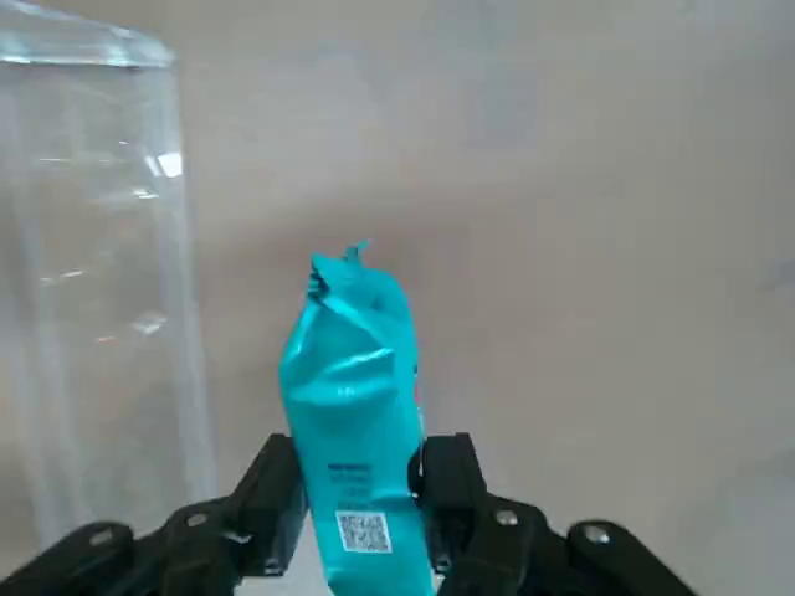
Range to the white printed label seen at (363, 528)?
Roughly 12.6 cm.
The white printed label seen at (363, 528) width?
About 1.3 cm, judging by the image.
